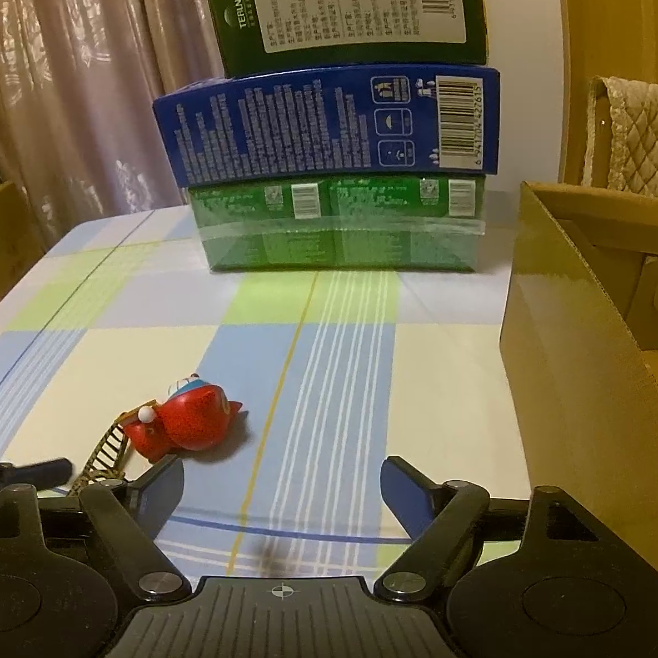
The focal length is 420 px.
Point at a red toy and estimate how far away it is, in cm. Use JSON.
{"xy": [194, 419], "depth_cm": 23.4}
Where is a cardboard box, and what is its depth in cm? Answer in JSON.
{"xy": [269, 28], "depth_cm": 23.7}
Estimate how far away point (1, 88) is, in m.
1.115
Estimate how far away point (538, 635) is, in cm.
4.0
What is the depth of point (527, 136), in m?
0.529
